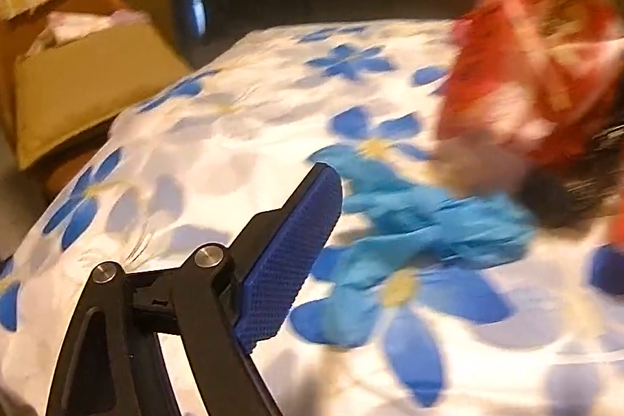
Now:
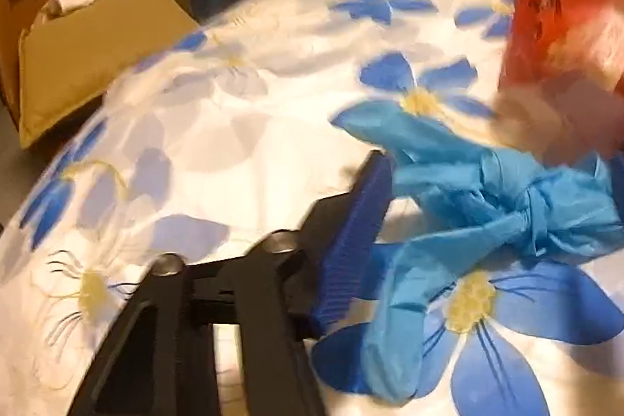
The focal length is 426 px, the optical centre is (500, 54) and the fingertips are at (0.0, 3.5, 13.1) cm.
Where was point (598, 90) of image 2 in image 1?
[494, 144]
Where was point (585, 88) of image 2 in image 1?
[489, 142]
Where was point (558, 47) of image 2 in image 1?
[468, 112]
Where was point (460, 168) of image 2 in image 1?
[394, 195]
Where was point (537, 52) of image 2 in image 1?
[454, 115]
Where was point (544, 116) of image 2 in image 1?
[470, 160]
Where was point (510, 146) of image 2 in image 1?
[440, 182]
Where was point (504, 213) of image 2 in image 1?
[422, 227]
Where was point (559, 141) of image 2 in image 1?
[482, 178]
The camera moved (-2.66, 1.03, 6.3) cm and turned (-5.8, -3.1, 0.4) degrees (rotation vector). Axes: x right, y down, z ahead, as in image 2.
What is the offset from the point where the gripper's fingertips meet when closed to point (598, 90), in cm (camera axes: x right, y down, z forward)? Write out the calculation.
Match in image 1: (494, 144)
Lens distortion: small
Corrected for the turn = (494, 144) rotated by (5.8, 3.1, -0.4) degrees = (517, 100)
Shift in x = 517 − 598 = -81 px
Pixels from centre = 517 − 500 = 17 px
Depth = (focal length × move right − pixels from centre × move ahead) / shift = (426 × (-2.66) − 17 × 6.3) / (-81) = (-1133.16 − 107.1) / (-81) = -1240.26 / (-81) = 15.3 cm
Right of the camera = (x − centre x) × depth / focal length = (598 − 500) × 15.3 / 426 = 3.5 cm
Down from the camera = (y − centre y) × depth / focal length = (90 − 54) × 15.3 / 426 = 1.3 cm
From the fingertips = (right, down, depth) − fingertips = (3.5, 1.3, 15.3) − (0.0, 3.5, 13.1) = (3.5, -2.2, 2.2) cm
Between the fingers? no
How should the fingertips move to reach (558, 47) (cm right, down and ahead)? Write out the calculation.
Match in image 1: (468, 112)
Lens distortion: small
Corrected for the turn = (468, 112) rotated by (5.8, 3.1, -0.4) degrees = (492, 69)
Shift in x = 492 − 558 = -66 px
Pixels from centre = 492 − 500 = -8 px
Depth = (focal length × move right − pixels from centre × move ahead) / shift = (426 × (-2.66) − (-8) × 6.3) / (-66) = (-1133.16 − (-50.4)) / (-66) = -1082.76 / (-66) = 16.4 cm
Right of the camera = (x − centre x) × depth / focal length = (558 − 500) × 16.4 / 426 = 2.2 cm
Down from the camera = (y − centre y) × depth / focal length = (47 − 54) × 16.4 / 426 = -0.3 cm
From the fingertips = (right, down, depth) − fingertips = (2.2, -0.3, 16.4) − (0.0, 3.5, 13.1) = (2.2, -3.8, 3.3) cm
Between the fingers? no
